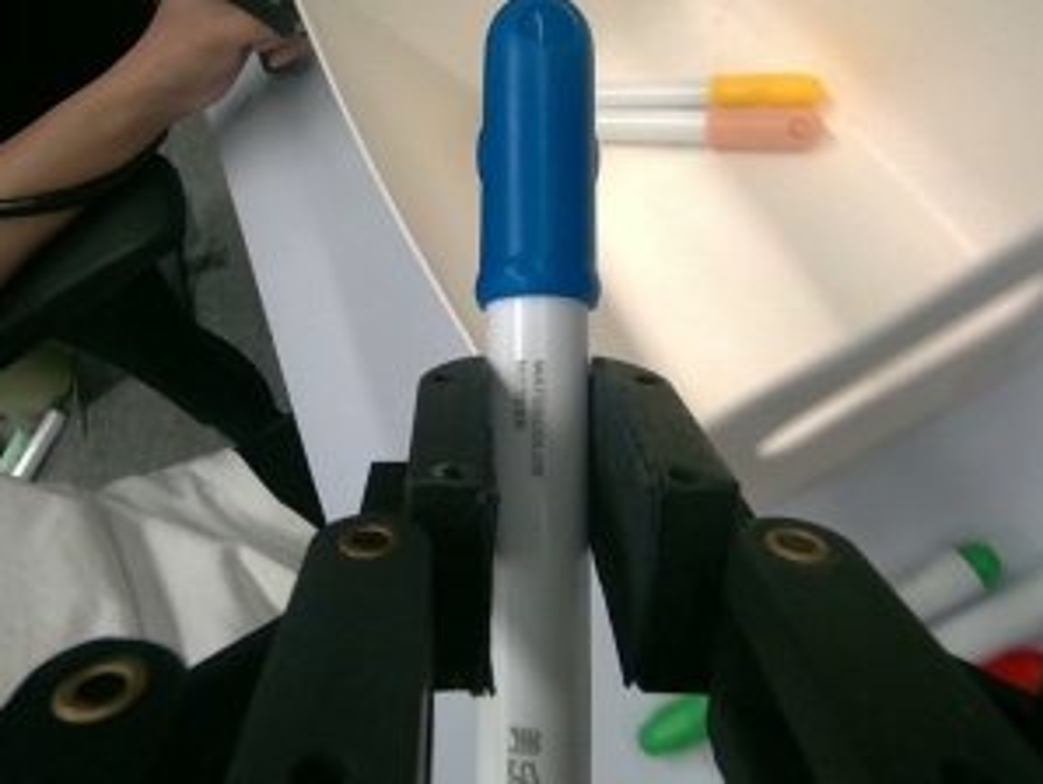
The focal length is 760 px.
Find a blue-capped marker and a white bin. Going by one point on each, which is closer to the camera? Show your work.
Blue-capped marker: pixel (533, 274), depth ≈ 9.9 cm
White bin: pixel (946, 208), depth ≈ 29.2 cm
Depths: 9.9 < 29.2
Closer to the camera: blue-capped marker
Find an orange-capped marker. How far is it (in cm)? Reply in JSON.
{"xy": [719, 131], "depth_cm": 33.4}
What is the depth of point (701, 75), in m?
0.362
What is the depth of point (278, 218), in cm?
46.4
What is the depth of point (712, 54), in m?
0.364
